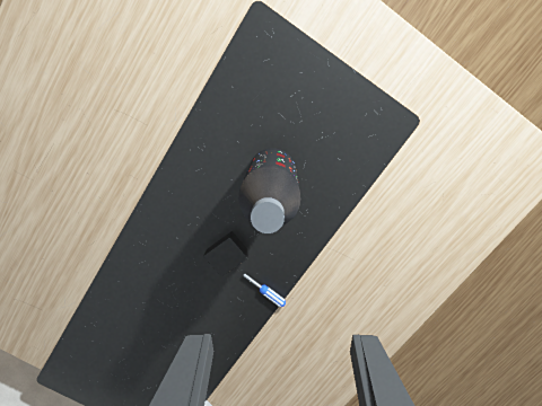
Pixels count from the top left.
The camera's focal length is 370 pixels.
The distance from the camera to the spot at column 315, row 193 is 51 cm.
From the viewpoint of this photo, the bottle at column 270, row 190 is 35 cm away.
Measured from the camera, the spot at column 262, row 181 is 36 cm away.
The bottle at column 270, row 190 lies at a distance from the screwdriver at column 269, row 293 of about 25 cm.
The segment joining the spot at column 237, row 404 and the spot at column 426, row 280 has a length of 38 cm.
